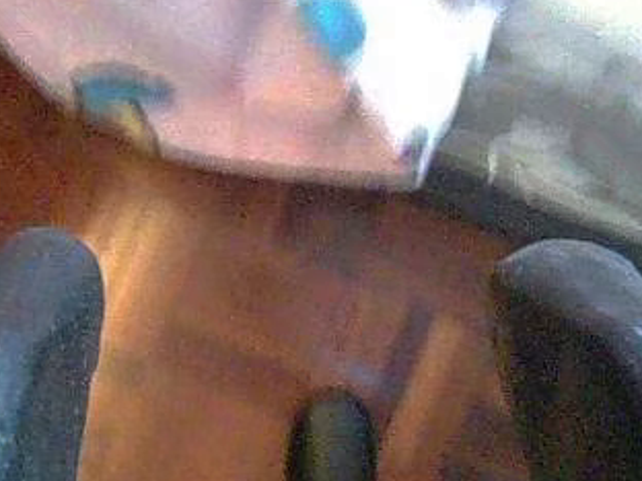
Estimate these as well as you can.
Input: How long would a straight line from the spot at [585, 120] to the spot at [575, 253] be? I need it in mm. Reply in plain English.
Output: The estimated distance from the spot at [575, 253] to the spot at [585, 120] is 257 millimeters.
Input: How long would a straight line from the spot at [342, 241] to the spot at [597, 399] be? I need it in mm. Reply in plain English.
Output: The estimated distance from the spot at [597, 399] to the spot at [342, 241] is 572 millimeters.
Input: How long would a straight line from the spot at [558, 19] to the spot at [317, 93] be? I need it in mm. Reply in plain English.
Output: The estimated distance from the spot at [317, 93] to the spot at [558, 19] is 84 millimeters.
